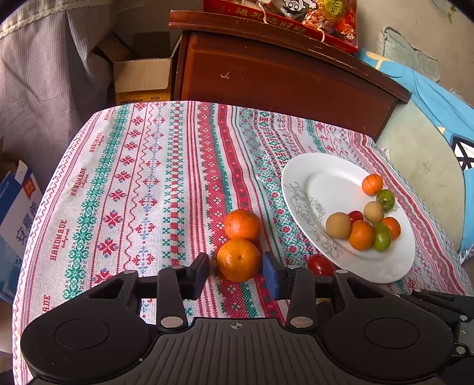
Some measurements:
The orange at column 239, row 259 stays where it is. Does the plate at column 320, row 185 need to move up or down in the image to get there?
Down.
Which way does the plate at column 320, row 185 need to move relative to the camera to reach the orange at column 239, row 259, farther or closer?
Closer.
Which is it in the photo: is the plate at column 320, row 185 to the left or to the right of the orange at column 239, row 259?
Right.
